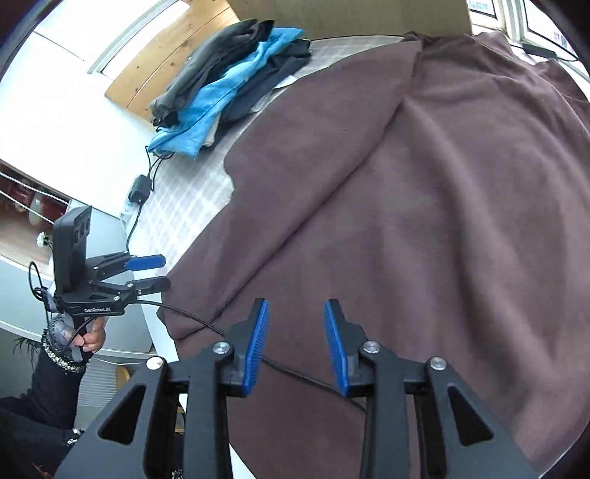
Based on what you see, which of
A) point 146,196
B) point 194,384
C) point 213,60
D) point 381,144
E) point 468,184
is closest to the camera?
point 194,384

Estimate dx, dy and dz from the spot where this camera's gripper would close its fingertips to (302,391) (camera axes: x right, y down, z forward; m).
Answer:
(0.005, 0.075, 0.018)

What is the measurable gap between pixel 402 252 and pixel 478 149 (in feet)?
0.38

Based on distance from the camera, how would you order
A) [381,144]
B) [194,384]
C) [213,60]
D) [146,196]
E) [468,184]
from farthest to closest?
1. [146,196]
2. [213,60]
3. [381,144]
4. [468,184]
5. [194,384]

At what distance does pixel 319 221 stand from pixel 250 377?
5.55 inches

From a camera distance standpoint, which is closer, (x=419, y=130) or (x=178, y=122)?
(x=419, y=130)

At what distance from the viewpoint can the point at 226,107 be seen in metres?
0.30

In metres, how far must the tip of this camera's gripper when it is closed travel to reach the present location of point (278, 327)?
0.06

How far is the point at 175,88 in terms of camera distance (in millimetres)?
240

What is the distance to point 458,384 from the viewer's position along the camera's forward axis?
49 mm

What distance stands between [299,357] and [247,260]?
0.320 feet

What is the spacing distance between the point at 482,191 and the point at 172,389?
0.21 m

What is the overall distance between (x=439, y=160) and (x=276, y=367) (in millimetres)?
209

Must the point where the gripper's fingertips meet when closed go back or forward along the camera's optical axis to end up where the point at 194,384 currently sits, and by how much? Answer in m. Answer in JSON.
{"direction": "back", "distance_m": 0.074}

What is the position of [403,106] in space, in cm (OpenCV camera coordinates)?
(10.5, -13.5, 17.1)

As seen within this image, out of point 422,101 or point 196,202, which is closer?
point 422,101

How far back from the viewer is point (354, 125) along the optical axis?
180 mm

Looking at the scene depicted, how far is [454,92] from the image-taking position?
0.486 ft

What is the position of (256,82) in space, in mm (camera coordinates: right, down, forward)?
(-65, -275, 305)

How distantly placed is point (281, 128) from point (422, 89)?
0.16 metres

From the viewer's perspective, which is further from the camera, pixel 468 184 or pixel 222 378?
pixel 468 184

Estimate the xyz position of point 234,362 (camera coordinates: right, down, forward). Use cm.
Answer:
(-2.1, 4.1, 7.1)

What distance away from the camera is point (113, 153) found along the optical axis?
45.7cm

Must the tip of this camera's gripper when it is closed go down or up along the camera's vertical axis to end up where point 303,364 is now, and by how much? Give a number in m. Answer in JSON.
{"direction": "down", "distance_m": 0.053}

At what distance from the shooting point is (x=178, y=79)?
0.790 feet

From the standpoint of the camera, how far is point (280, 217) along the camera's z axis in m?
0.20

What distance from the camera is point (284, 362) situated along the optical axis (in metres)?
0.16
